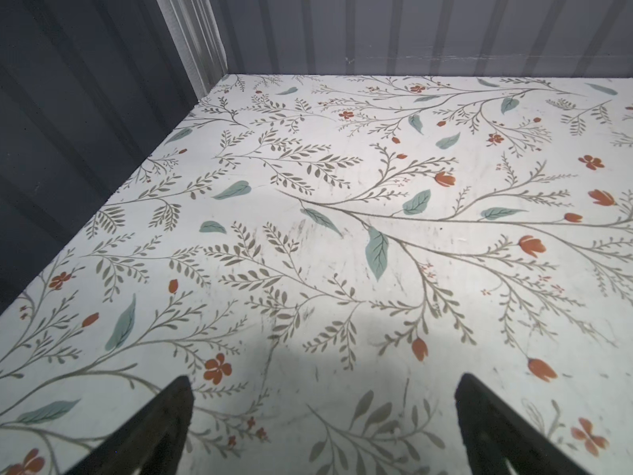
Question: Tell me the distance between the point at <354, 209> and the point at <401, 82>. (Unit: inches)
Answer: The point at <354, 209> and the point at <401, 82> are 8.0 inches apart.

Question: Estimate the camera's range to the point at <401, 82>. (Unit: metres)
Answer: Seen from the camera, the point at <401, 82> lies at a depth of 0.315 metres.

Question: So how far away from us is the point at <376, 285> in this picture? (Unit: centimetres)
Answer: The depth of the point at <376, 285> is 16.3 centimetres.

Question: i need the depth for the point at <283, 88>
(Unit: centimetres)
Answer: Seen from the camera, the point at <283, 88> lies at a depth of 33.7 centimetres.

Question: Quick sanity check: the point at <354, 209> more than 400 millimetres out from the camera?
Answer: No.

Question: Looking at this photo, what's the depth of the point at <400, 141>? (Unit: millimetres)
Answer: The point at <400, 141> has a depth from the camera of 247 millimetres.

